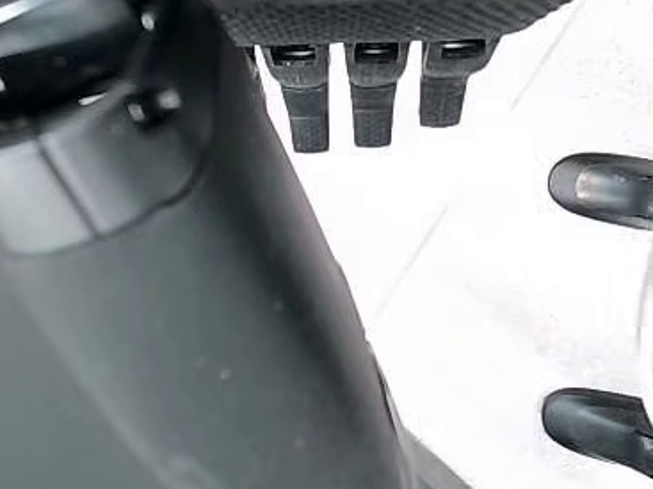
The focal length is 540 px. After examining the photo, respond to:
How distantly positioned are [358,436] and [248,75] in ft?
0.211

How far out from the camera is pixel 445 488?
0.651 metres

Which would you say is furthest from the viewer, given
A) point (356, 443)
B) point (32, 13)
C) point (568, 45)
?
point (568, 45)

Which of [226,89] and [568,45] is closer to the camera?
[226,89]

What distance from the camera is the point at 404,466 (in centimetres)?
11.8

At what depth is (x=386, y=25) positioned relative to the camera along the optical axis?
87mm

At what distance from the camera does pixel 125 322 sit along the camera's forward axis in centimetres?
6.3

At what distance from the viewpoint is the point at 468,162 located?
60.0 centimetres

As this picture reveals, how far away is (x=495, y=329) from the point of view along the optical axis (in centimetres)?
60.9

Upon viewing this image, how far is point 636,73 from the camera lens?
20.77 inches

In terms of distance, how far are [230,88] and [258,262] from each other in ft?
0.073

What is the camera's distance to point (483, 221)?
603mm

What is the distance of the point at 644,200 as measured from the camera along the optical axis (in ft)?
1.743

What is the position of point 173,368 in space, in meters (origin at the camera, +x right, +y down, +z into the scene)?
(-0.020, 0.016, 0.068)

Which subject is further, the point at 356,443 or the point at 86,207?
the point at 356,443

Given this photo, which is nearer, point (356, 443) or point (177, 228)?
point (177, 228)

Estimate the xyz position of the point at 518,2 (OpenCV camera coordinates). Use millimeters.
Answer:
(27, -34, 75)

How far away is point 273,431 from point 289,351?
0.014 m

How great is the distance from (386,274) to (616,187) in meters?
0.259

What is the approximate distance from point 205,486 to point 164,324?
32 mm

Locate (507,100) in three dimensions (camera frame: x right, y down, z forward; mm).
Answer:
(193, -157, 576)

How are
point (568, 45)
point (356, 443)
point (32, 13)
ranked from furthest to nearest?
point (568, 45) → point (356, 443) → point (32, 13)

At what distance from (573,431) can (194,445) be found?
1.932 feet
